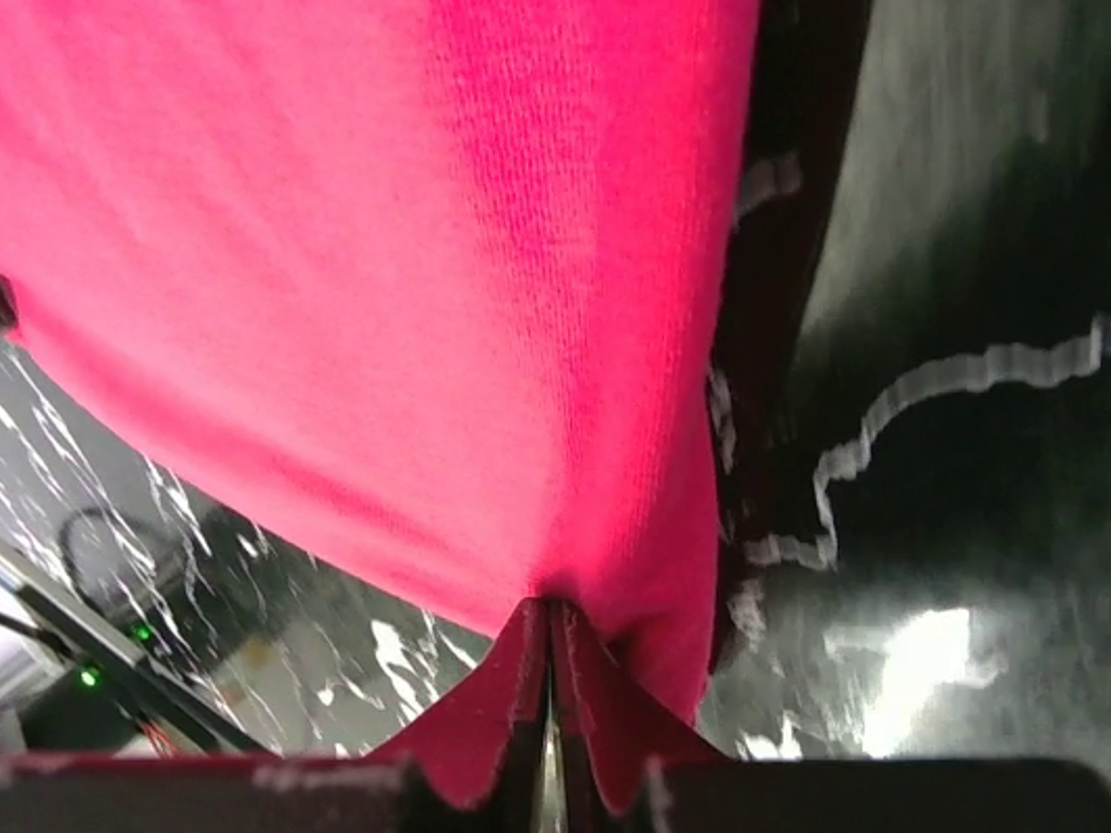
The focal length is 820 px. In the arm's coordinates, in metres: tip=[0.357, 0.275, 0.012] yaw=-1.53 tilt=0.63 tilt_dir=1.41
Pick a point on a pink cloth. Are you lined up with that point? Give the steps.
Pink cloth: pixel (374, 262)
Where the gripper would land if lowered straight down: (557, 606)
Error right in the image ~ -0.031 m
Error up in the image ~ 0.060 m
Image right, in the arm's axes = (cos(yaw), sin(yaw)) = (cos(-1.53), sin(-1.53)) = (0.041, -0.999)
Image up, in the arm's axes = (-sin(yaw), cos(yaw)) = (0.999, 0.041)
Move = error right * image right + error up * image up = -0.031 * (0.041, -0.999) + 0.060 * (0.999, 0.041) = (0.059, 0.033) m
New position = tip + move = (0.357, 0.275) + (0.059, 0.033) = (0.416, 0.308) m
Distance to move = sqrt(0.059**2 + 0.033**2) = 0.068 m
Lined up (within 0.02 m)? 0.068 >= 0.02, so no
